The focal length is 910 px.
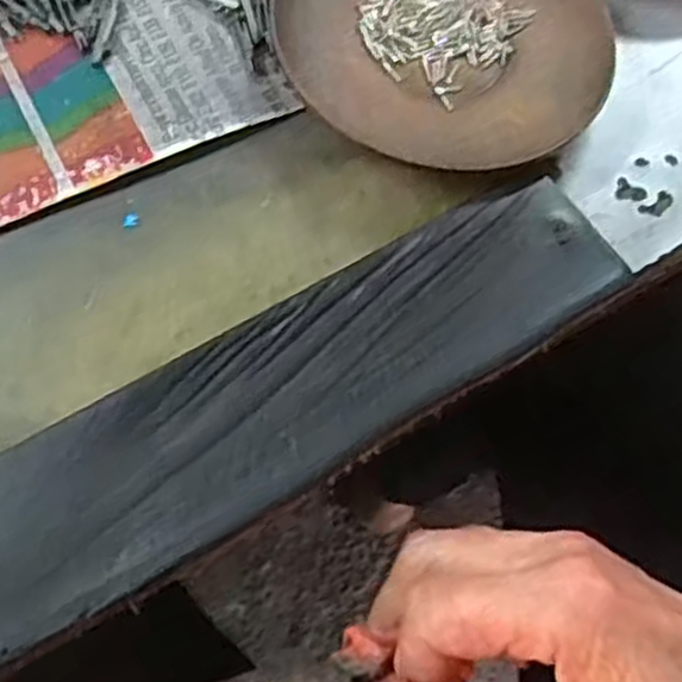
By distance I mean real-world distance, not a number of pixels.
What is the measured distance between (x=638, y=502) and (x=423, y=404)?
36.5 centimetres

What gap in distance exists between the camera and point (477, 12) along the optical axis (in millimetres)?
314

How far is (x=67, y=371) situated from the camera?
0.883 feet

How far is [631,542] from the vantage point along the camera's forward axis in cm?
60.2

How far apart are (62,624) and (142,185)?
0.134 meters

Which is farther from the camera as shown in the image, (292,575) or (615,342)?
(292,575)

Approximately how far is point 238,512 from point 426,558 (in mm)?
64

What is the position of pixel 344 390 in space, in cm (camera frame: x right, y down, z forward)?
(0.1, 1.4, 26.3)

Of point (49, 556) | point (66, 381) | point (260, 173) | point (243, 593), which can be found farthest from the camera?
point (243, 593)

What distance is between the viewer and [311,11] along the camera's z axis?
0.993 ft

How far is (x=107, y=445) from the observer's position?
0.822ft

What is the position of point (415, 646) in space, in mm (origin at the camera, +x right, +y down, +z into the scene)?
(20, 83, 257)

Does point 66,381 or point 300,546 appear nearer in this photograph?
point 66,381

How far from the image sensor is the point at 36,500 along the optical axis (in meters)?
0.245

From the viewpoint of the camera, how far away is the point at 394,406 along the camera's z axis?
10.43 inches

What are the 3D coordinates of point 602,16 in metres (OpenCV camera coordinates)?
(0.091, -0.113, 0.310)

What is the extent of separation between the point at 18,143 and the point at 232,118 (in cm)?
7.2

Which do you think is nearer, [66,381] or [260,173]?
[66,381]

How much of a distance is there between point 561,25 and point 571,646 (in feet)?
0.665

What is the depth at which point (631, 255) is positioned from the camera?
295mm

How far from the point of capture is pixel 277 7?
0.296 meters

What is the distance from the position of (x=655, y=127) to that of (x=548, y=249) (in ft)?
0.233

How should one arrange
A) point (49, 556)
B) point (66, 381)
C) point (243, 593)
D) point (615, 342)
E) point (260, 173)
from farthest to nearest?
point (243, 593)
point (615, 342)
point (260, 173)
point (66, 381)
point (49, 556)
